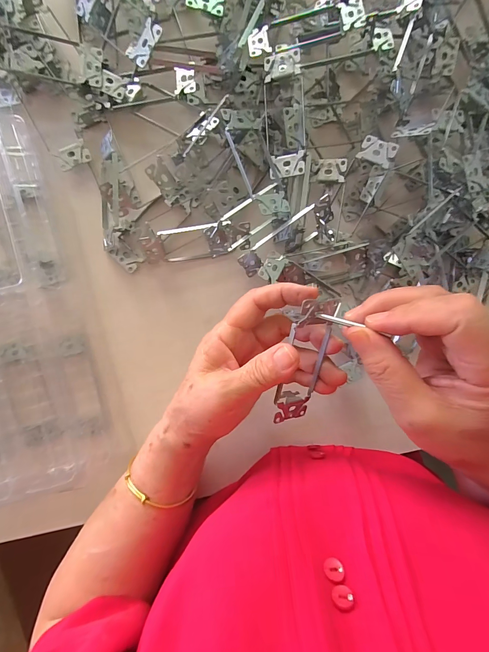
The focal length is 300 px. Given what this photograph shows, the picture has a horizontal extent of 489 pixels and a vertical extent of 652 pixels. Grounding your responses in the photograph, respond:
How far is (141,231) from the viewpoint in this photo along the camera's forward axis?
0.985 feet

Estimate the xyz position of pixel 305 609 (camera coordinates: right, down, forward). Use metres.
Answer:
(0.034, 0.156, 0.168)

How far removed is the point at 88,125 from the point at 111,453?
0.335m

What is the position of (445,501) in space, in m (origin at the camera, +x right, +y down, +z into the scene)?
(0.139, 0.121, 0.210)

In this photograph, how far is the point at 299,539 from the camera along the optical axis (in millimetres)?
196

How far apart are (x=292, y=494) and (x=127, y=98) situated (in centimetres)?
38.7

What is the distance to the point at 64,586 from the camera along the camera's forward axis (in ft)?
0.871

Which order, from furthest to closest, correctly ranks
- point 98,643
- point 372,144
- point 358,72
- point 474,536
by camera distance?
1. point 358,72
2. point 372,144
3. point 98,643
4. point 474,536

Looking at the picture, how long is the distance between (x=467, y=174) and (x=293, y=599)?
356 millimetres

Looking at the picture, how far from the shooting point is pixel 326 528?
20.2cm

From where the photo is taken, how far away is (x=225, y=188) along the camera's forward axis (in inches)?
11.61

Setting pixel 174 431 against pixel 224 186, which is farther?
pixel 224 186

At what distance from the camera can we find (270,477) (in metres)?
0.244

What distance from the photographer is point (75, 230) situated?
0.313m

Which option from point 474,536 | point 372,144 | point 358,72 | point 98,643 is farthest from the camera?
point 358,72

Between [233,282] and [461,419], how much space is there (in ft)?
0.742

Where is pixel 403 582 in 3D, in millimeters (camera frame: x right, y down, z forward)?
(91, 147, 175)

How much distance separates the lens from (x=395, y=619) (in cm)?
16.3

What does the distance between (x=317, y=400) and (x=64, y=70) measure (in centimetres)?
42.1

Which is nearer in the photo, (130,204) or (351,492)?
(351,492)

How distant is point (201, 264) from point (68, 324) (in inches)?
5.77

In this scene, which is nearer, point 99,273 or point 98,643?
point 98,643

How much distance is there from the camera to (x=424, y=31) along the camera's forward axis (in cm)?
29.9
